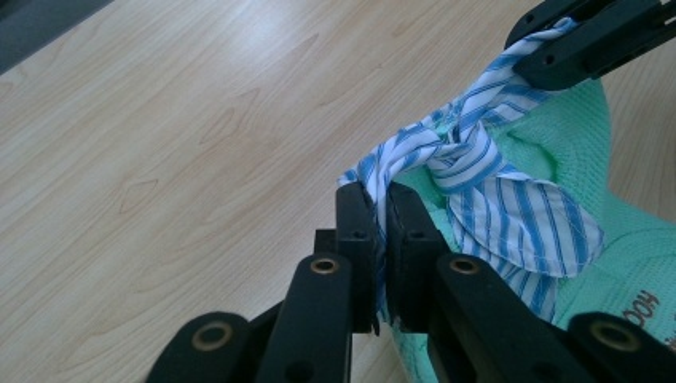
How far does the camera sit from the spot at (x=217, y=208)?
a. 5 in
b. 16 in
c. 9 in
c

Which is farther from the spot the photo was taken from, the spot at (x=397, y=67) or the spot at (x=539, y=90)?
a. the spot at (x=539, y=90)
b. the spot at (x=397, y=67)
b

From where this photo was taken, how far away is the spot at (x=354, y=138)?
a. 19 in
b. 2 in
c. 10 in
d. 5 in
c

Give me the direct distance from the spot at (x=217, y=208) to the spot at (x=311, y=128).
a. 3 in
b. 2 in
a

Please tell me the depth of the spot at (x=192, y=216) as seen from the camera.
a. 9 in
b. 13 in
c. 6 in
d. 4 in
a

